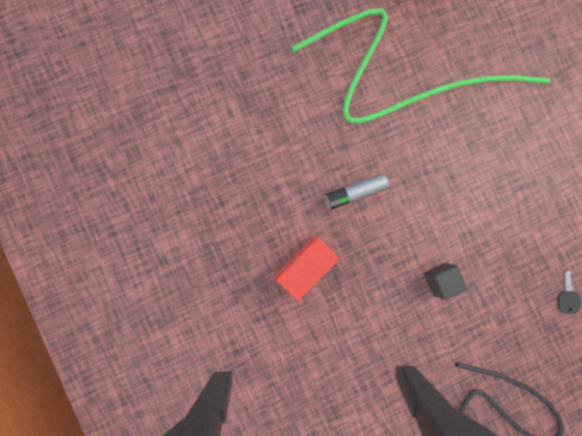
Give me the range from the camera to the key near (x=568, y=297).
Roughly 385 mm from the viewpoint.
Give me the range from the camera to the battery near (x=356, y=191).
Roughly 354 mm from the viewpoint.
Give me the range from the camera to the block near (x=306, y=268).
Roughly 331 mm from the viewpoint.
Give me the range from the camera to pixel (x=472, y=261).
Roughly 381 mm from the viewpoint.
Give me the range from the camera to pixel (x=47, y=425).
Roughly 447 mm from the viewpoint.
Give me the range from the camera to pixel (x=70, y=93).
Roughly 351 mm from the viewpoint.
